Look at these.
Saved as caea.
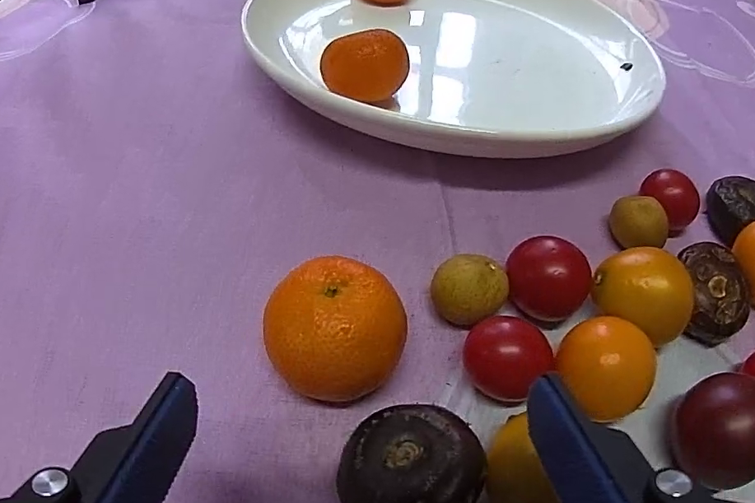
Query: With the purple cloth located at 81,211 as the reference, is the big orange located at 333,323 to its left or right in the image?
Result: right
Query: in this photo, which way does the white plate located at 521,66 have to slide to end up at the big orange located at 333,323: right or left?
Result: left
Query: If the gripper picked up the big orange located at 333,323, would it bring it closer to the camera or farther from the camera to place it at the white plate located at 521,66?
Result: farther
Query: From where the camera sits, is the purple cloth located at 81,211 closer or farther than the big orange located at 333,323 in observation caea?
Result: farther
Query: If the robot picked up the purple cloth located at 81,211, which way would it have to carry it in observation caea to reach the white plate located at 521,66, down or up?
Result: up
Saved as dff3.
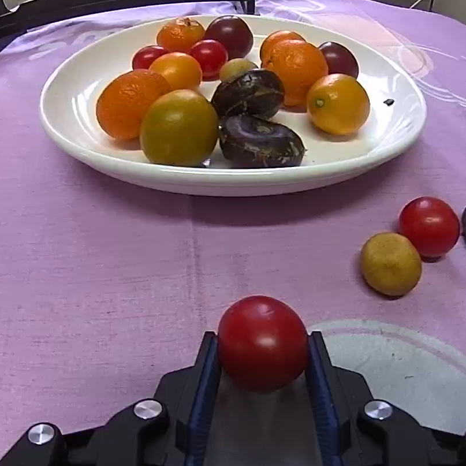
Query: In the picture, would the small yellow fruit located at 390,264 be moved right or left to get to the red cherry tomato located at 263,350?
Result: left
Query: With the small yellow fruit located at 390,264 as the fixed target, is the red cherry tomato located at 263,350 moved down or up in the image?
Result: up
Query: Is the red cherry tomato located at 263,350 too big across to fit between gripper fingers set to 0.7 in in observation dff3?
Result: yep
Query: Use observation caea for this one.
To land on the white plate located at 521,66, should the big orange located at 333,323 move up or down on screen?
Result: up
